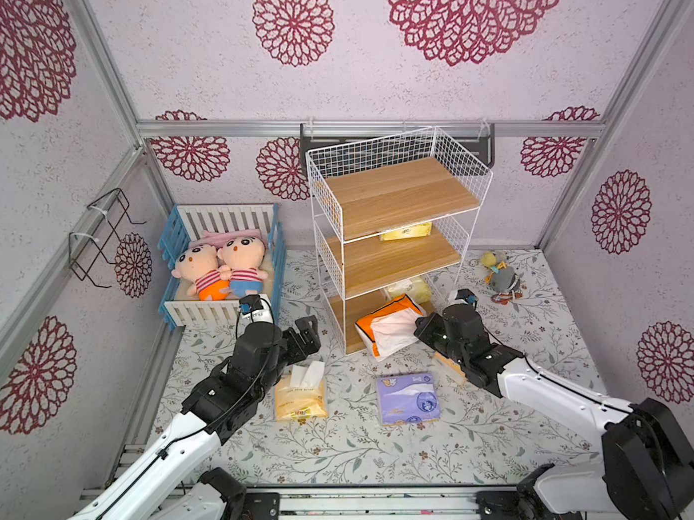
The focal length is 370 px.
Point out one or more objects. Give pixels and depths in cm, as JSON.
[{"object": "plush doll orange shorts", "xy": [200, 266], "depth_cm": 102.0}, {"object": "small grey yellow plush toy", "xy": [502, 279], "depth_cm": 108.6}]
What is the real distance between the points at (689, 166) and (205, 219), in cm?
115.0
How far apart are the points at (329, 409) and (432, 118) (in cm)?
77.2
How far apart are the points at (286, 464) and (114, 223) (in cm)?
66.0
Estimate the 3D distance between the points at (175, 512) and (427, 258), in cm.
67.4
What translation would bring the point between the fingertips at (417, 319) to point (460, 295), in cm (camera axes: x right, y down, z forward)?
7.8, -5.9, -8.2
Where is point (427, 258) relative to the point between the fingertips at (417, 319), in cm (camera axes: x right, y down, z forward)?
2.0, -14.1, -1.7
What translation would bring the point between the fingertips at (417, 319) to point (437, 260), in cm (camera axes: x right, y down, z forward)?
4.5, -13.9, -1.6
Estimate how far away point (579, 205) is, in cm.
109.8
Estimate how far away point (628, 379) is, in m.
0.909
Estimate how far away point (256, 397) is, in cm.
55.3
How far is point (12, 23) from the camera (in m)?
0.618
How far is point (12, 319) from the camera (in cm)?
61.5
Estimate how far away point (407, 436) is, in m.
0.860
